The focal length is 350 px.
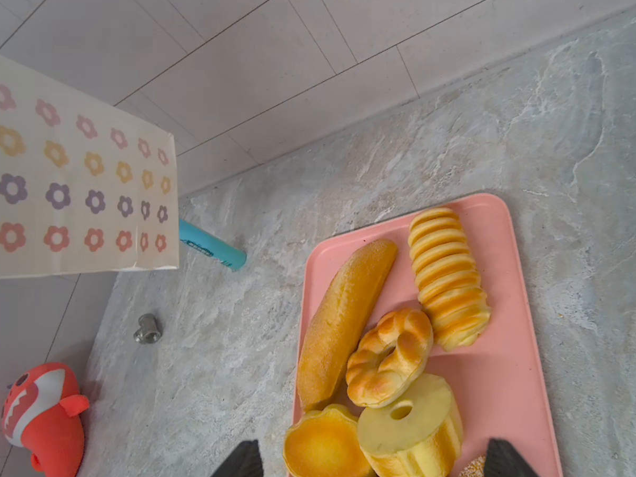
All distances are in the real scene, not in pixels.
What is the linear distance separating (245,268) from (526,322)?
42.3 cm

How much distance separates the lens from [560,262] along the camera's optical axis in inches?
12.26

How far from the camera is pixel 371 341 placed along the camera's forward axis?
1.206 ft

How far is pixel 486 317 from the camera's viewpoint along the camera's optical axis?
1.015ft

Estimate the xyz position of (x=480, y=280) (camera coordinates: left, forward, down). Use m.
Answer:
(-0.170, 0.348, 0.042)

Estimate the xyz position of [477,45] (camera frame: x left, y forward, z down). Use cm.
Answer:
(-21.9, 47.0, -24.4)

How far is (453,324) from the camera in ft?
1.030

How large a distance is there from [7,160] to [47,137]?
3.8cm

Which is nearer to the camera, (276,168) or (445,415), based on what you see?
(445,415)

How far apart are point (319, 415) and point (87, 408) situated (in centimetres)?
50.8

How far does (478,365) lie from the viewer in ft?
1.039

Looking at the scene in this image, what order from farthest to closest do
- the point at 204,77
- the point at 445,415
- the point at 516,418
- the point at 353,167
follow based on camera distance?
the point at 204,77 → the point at 353,167 → the point at 516,418 → the point at 445,415

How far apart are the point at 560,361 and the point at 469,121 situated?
0.969ft

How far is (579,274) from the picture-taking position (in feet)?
0.976

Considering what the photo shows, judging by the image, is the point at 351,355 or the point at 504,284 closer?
the point at 504,284

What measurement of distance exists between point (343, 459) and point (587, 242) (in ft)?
0.979

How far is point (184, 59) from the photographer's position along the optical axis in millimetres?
568

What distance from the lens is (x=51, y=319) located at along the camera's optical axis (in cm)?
78.5

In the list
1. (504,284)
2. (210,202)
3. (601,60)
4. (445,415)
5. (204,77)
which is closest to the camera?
(445,415)

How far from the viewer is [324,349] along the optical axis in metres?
0.373

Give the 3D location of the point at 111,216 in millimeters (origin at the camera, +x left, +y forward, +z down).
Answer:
(201, 392, -19)

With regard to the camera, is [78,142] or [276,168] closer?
[78,142]

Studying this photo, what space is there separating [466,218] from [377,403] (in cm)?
21.4
